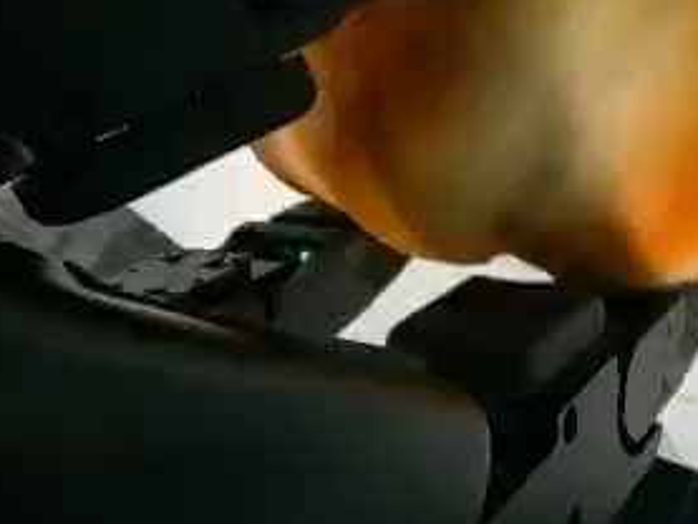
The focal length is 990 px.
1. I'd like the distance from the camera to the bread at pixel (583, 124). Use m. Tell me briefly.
Approximately 0.110 m.
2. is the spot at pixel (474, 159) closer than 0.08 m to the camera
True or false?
false
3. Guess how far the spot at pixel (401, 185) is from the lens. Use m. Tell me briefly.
About 0.125 m from the camera.
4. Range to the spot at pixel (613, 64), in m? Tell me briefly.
0.109 m.
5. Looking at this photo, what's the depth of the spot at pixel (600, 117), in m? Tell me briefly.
Somewhere near 0.110 m.
